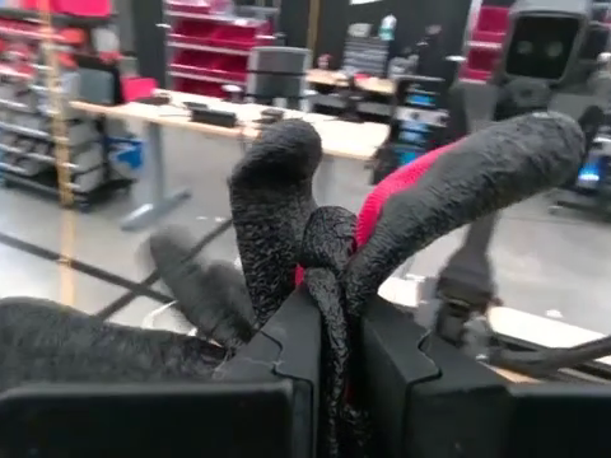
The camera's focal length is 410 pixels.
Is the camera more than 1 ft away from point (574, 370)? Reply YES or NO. YES
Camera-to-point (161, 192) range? ~9.8 ft
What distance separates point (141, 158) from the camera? ~11.9 ft
